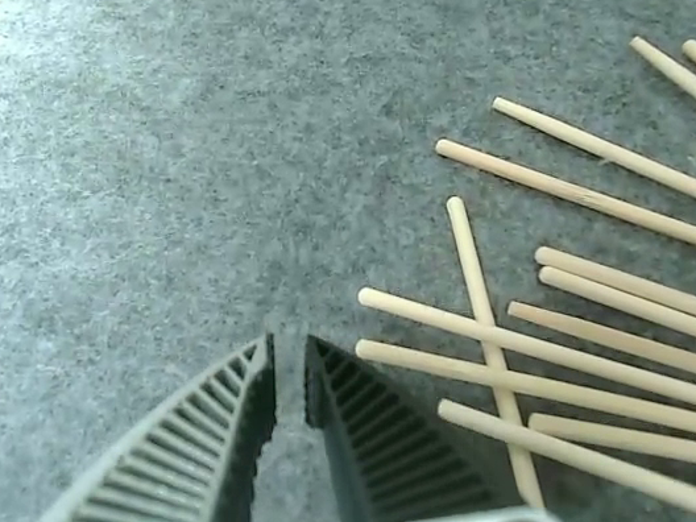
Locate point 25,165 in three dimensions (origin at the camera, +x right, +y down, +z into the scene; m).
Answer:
(-0.116, -0.035, 0.211)

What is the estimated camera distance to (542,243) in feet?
0.664

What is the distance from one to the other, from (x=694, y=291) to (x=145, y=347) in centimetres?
17.5

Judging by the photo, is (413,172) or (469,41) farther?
(469,41)

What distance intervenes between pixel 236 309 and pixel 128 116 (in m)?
0.089

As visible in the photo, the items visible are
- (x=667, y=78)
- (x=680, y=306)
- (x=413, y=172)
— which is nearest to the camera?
(x=680, y=306)

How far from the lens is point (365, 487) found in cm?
9.0

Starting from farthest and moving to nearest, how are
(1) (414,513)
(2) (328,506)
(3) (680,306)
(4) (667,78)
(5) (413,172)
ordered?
(4) (667,78)
(5) (413,172)
(3) (680,306)
(2) (328,506)
(1) (414,513)

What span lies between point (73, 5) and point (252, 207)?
125mm

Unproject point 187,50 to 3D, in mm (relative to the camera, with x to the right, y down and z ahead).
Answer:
(-64, -84, 235)

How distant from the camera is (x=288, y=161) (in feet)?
0.701

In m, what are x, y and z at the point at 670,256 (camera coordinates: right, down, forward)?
(0.106, -0.002, 0.201)

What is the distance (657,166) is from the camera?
0.690ft

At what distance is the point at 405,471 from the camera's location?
9.3 centimetres

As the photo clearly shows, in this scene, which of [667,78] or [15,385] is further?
[667,78]

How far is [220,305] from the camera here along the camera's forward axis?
19.1 cm

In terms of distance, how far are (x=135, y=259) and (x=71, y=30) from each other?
4.29 inches

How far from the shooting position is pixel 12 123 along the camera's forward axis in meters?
0.218

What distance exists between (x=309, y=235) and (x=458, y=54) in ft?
0.322

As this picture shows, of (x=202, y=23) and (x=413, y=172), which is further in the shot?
(x=202, y=23)

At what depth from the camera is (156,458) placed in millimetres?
92

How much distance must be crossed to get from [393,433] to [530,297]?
0.350 ft

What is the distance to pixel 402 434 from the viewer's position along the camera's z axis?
102 mm
